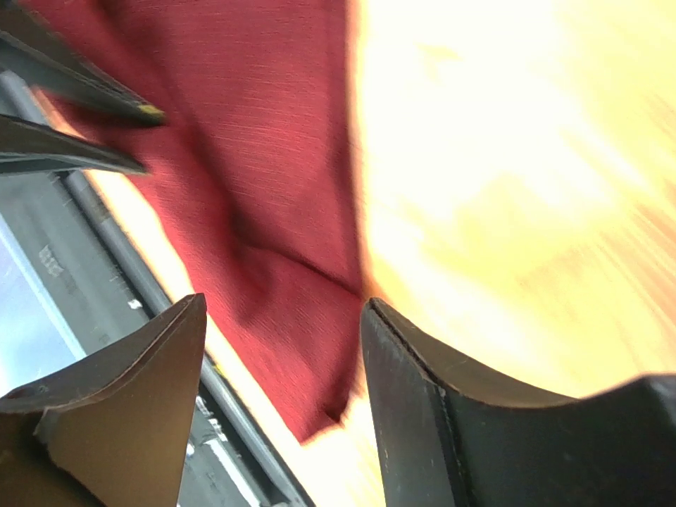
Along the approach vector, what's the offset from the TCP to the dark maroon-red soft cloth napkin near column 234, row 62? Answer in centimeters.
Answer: 10.2 centimeters.
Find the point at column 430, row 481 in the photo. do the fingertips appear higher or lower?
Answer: Higher.
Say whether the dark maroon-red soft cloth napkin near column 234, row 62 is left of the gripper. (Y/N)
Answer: Y.
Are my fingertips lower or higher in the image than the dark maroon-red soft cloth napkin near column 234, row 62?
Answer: Lower.
